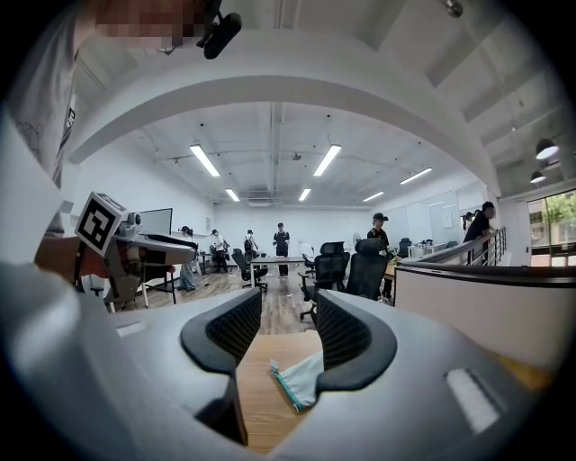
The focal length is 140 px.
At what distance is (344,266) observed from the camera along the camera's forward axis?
5.496 ft

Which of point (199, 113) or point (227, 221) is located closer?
point (199, 113)

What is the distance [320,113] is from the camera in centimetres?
231.3

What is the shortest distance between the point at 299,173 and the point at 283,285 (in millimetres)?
3702

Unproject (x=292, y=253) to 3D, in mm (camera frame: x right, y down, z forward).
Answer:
(200, 1179, 5692)

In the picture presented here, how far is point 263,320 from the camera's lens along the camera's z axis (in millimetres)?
1834

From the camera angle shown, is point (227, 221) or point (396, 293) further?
point (227, 221)

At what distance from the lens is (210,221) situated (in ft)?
18.668

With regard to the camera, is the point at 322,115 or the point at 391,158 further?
the point at 391,158

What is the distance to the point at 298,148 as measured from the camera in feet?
11.118

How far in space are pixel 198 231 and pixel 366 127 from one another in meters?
6.378

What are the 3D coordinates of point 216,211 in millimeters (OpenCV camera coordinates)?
(-3284, -675, 5873)

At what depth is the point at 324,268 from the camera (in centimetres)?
160.7

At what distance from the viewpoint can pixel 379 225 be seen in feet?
6.635

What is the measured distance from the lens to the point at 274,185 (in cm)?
537.7

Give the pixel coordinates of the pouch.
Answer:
(301,379)

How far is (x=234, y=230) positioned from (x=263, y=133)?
168.29 inches

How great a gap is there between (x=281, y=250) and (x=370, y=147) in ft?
13.144
